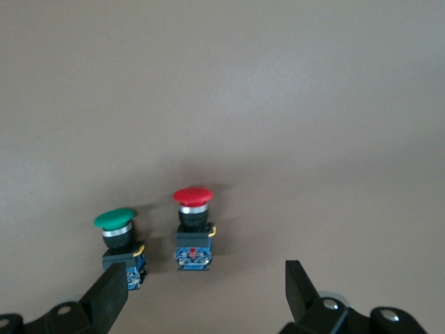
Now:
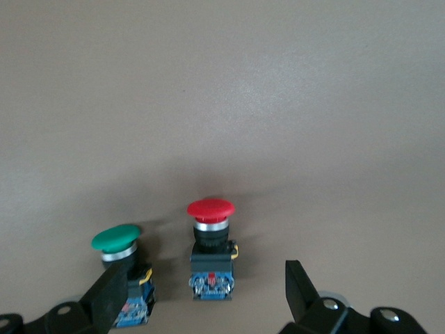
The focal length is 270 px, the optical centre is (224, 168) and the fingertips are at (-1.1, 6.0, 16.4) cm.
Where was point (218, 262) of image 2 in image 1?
[198, 239]
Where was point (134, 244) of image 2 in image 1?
[129, 224]
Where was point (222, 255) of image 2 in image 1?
[202, 234]
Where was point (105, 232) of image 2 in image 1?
[105, 214]
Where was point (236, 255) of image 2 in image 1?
[213, 234]
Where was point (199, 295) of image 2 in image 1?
[183, 266]
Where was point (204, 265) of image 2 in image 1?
[187, 241]
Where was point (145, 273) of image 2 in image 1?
[138, 248]
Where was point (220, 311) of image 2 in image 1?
[200, 279]
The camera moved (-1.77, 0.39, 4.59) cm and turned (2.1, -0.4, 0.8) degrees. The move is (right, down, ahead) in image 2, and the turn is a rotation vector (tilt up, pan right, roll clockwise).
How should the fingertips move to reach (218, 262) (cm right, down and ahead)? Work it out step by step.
In image 1: (198, 239)
Lens distortion: small
Without the rotation = (198, 239) rotated by (-2.1, 0.4, -0.8) degrees = (201, 250)
Parallax in x = 201 − 218 = -17 px
Pixels from centre = 201 − 224 = -23 px
Depth = (focal length × move right − pixels from centre × move ahead) / parallax = (270 × (-1.77) − (-23) × 4.59) / (-17) = (-477.9 − (-105.57)) / (-17) = -372.33 / (-17) = 21.9 cm
Right of the camera = (x − centre x) × depth / focal length = (218 − 224) × 21.9 / 270 = -0.5 cm
Down from the camera = (y − centre y) × depth / focal length = (262 − 168) × 21.9 / 270 = 7.6 cm
Offset = (right, down, depth) − fingertips = (-0.5, 7.6, 21.9) − (-1.1, 6.0, 16.4) = (0.6, 1.6, 5.5) cm
Between the fingers? no
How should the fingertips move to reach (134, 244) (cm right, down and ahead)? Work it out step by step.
In image 1: (129, 224)
Lens distortion: small
Without the rotation = (129, 224) rotated by (-2.1, 0.4, -0.8) degrees = (131, 236)
Parallax in y = 236 − 244 = -8 px, too small to triangulate
Depth ≈ 22.7 cm
Right of the camera = (x − centre x) × depth / focal length = (134 − 224) × 22.7 / 270 = -7.6 cm
Down from the camera = (y − centre y) × depth / focal length = (244 − 168) × 22.7 / 270 = 6.4 cm
Offset = (right, down, depth) − fingertips = (-7.6, 6.4, 22.7) − (-1.1, 6.0, 16.4) = (-6.5, 0.4, 6.3) cm
Between the fingers? no
